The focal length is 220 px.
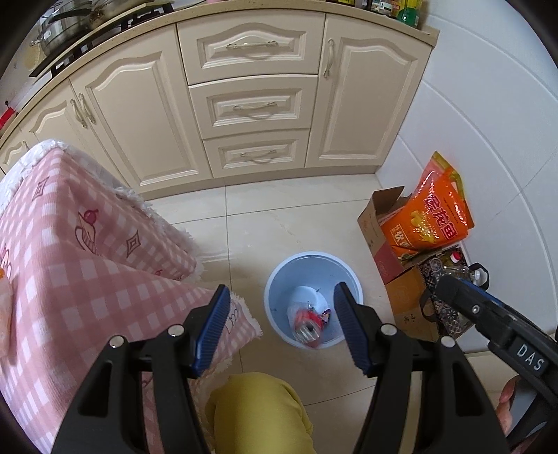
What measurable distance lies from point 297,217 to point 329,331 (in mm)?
483

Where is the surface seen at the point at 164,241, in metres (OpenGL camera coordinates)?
(-0.169, -0.011, -0.280)

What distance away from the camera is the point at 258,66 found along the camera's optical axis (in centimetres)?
48.7

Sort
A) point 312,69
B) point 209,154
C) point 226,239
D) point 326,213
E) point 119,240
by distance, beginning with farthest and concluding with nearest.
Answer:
point 326,213, point 226,239, point 209,154, point 312,69, point 119,240

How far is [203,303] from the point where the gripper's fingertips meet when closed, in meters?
0.148

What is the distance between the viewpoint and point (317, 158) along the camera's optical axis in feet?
2.910

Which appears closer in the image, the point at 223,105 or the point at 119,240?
the point at 119,240

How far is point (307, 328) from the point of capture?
64.3 centimetres

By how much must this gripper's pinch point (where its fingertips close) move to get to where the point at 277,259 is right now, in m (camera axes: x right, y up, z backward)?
(-0.014, -0.065, -0.691)

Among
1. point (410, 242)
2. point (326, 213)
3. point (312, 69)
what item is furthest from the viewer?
point (326, 213)

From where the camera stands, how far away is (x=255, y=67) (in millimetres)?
488

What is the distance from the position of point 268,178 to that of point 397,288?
0.719m

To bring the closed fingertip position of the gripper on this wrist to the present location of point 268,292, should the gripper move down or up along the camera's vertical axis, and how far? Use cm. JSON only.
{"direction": "down", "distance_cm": 10.6}

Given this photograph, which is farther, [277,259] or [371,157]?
[371,157]

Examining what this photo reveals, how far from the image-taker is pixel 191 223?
879 mm

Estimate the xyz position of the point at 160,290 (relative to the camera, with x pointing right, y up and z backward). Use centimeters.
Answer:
(-10.5, -5.0, -16.3)

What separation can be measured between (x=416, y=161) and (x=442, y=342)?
87.3 cm

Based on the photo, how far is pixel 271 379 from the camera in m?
0.243

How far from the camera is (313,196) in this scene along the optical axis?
3.158 ft

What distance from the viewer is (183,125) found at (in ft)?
2.023

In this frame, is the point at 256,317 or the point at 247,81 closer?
the point at 247,81

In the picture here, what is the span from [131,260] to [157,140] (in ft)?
2.082

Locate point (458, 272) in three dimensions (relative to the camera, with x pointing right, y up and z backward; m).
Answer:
(0.559, -0.123, -0.494)

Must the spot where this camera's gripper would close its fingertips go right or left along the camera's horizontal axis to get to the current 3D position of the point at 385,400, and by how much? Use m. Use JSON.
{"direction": "right", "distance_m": 0.030}

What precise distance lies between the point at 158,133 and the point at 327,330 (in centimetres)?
88.6

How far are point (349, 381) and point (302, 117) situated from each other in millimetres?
962

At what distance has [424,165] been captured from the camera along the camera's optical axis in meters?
0.668
